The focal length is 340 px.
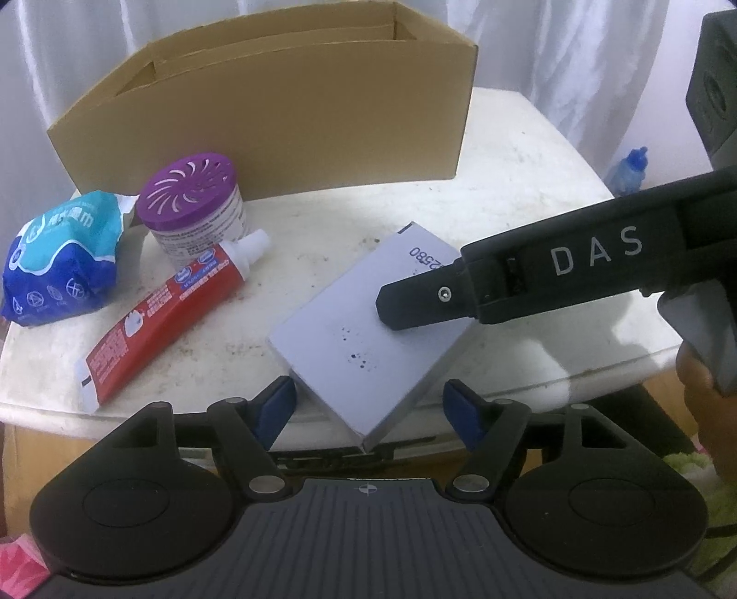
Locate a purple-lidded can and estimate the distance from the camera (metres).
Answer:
[189,194], 0.172 metres

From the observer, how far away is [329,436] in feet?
0.503

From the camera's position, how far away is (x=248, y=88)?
0.165 meters

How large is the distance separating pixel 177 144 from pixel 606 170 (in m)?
0.988

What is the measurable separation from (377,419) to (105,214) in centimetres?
22.2

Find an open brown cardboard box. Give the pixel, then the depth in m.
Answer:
[277,115], 0.186 m

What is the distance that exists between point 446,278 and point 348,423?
0.063 metres

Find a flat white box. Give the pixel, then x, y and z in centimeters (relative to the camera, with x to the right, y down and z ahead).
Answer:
(341, 337), at (-1.1, 1.3, 13.2)

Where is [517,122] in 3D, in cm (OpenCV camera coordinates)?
(16.6, -20.0, 31.7)

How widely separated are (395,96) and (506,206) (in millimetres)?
116

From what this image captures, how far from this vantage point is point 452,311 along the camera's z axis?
0.319 feet

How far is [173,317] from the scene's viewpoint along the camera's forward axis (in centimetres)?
16.5

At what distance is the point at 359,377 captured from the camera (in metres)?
0.125

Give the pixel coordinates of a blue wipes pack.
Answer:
(60,258)

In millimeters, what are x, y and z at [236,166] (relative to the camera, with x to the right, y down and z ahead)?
(-92, -94, 211)

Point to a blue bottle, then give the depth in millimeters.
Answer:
(629, 173), 787 millimeters

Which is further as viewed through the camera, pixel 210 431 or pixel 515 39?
pixel 515 39

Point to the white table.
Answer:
(507, 194)

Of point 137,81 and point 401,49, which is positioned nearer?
point 401,49

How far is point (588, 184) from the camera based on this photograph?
0.856 feet

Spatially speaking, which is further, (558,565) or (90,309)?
(90,309)

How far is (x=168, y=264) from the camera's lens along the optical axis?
208 millimetres

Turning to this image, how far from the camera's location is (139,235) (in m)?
0.223
